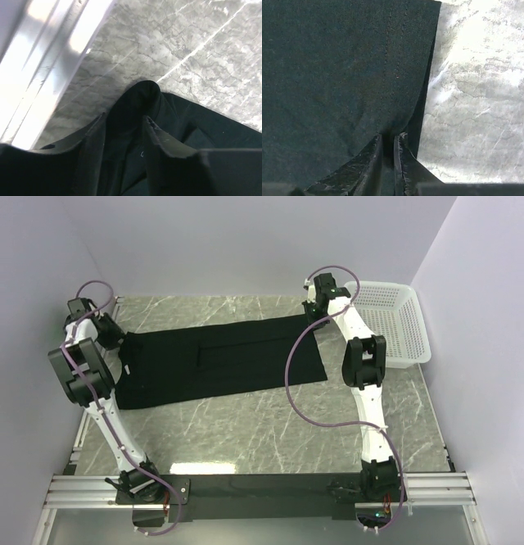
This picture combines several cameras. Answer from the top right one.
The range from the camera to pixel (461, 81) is 136 millimetres.
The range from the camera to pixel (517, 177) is 151 millimetres.
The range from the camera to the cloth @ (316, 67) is 142 millimetres.
